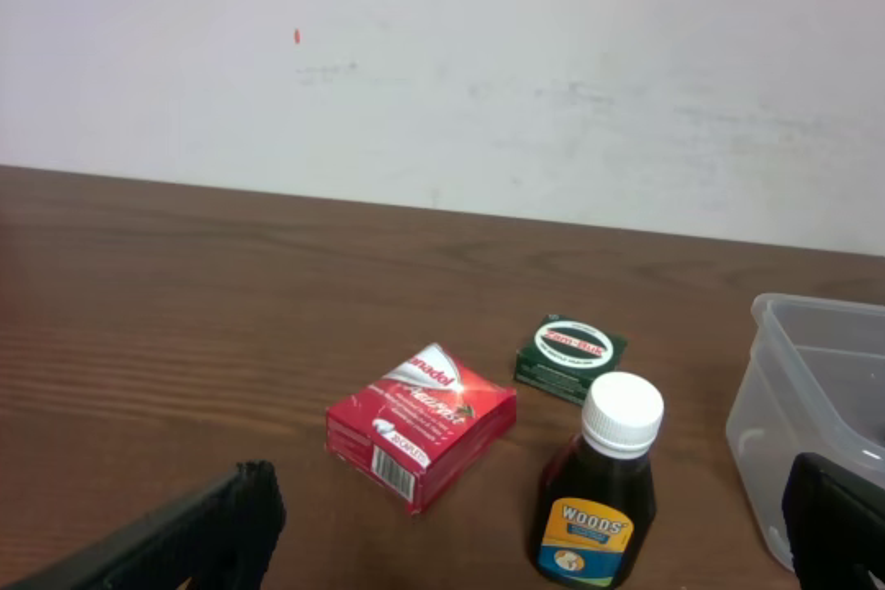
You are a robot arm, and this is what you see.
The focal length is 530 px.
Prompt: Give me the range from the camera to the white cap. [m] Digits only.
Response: 0.204

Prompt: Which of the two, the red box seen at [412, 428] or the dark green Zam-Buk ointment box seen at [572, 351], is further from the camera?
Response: dark green Zam-Buk ointment box

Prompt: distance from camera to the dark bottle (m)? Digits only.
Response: 0.222

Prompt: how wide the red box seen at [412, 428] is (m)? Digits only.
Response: 0.081

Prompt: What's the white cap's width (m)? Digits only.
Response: 0.028

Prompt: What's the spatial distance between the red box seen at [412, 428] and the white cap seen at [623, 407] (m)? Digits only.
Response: 0.127

